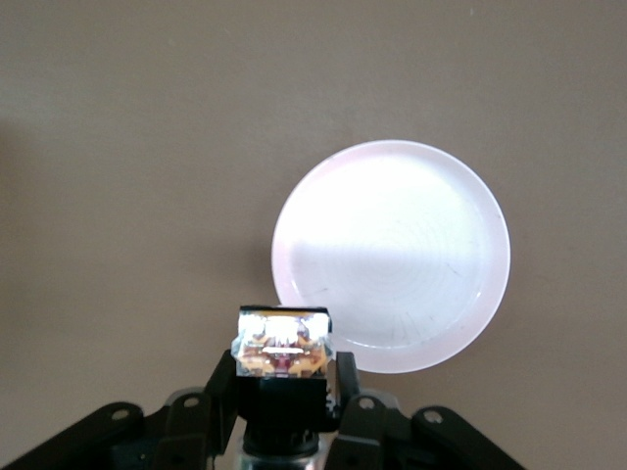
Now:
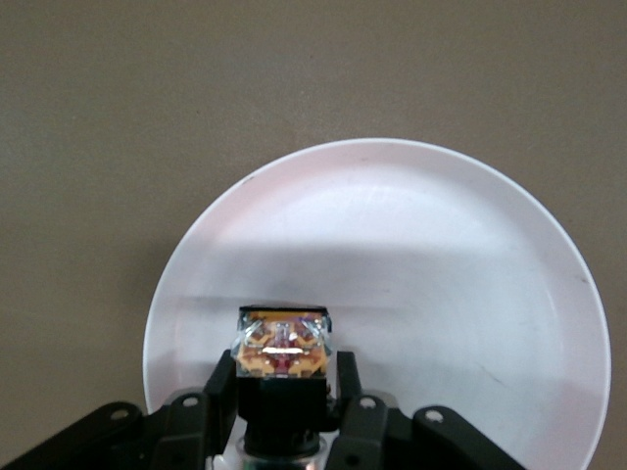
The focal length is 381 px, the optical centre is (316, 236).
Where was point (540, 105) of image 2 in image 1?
[486, 123]
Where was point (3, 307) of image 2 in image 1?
[190, 223]
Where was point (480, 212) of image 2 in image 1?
[448, 179]
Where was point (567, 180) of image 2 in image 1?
[499, 164]
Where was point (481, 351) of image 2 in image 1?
[447, 253]
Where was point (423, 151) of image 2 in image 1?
[420, 147]
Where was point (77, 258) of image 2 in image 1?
[232, 197]
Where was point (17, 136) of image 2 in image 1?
[202, 131]
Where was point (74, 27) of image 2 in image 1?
[237, 73]
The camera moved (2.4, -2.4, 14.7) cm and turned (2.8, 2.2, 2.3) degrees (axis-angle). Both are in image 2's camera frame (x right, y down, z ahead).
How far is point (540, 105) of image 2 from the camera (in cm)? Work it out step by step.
Match in image 1: (486, 123)
Lens distortion: small
With the camera's turn undone = (486, 123) rotated by (-2.8, -2.2, -2.3) degrees = (462, 138)
Shift in x = 462 - 540 = -78 px
Pixels from centre = 462 - 316 = 146 px
Depth = (focal length × move right - pixels from centre × move ahead) / shift = (381 × 2.4 - 146 × 14.7) / (-78) = (914.4 - 2146.2) / (-78) = -1231.8 / (-78) = 15.8 cm
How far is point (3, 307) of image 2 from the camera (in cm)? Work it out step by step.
Match in image 1: (190, 223)
Lens distortion: small
With the camera's turn undone = (190, 223) rotated by (-2.8, -2.2, -2.3) degrees = (174, 247)
Shift in x = 174 - 3 = 171 px
Pixels from centre = 174 - 316 = -142 px
Depth = (focal length × move right - pixels from centre × move ahead) / shift = (381 × 2.4 - (-142) × 14.7) / 171 = (914.4 - (-2087.4)) / 171 = 3001.8 / 171 = 17.6 cm
